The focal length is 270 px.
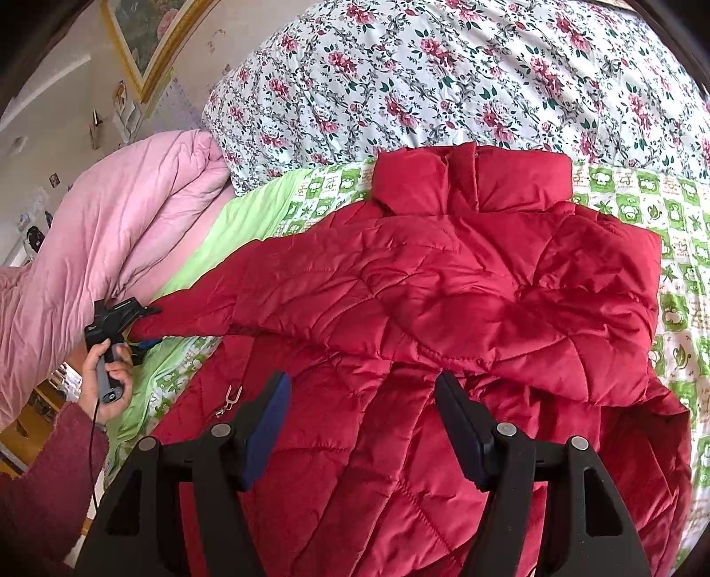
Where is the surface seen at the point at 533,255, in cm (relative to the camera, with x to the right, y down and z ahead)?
(14.5, -4.0, 19.1)

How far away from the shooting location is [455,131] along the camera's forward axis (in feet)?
1.061

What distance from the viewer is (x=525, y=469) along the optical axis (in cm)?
5.3

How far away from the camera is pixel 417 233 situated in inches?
9.33

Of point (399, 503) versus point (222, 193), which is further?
point (222, 193)

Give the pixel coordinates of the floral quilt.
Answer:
[444,67]

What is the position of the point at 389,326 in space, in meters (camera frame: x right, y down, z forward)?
(0.022, 0.017, 0.196)

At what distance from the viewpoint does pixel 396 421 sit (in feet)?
0.525

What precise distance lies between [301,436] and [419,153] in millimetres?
352

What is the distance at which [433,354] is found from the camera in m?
0.171

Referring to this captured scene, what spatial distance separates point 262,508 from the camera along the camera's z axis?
14.7cm

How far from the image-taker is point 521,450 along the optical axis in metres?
0.060

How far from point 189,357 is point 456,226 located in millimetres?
406

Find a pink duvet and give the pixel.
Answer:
[111,249]

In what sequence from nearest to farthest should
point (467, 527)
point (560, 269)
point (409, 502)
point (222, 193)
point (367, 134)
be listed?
point (467, 527) < point (409, 502) < point (560, 269) < point (367, 134) < point (222, 193)

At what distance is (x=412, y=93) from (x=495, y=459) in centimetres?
42.2

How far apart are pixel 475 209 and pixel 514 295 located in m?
0.120

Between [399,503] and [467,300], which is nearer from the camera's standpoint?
[399,503]

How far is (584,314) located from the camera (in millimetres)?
150
